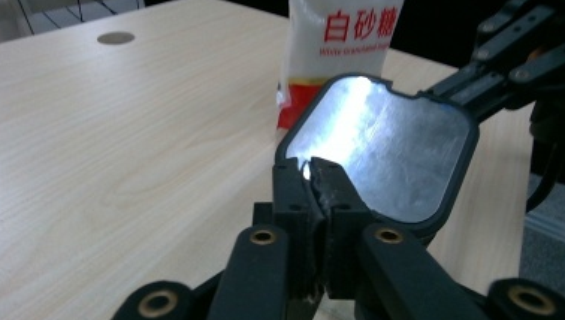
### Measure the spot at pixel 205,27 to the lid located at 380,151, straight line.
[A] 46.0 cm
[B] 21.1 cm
A

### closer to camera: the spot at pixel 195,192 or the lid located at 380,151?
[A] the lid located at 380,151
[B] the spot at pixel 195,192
A

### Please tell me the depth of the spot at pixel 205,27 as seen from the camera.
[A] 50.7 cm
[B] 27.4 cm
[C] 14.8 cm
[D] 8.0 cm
A

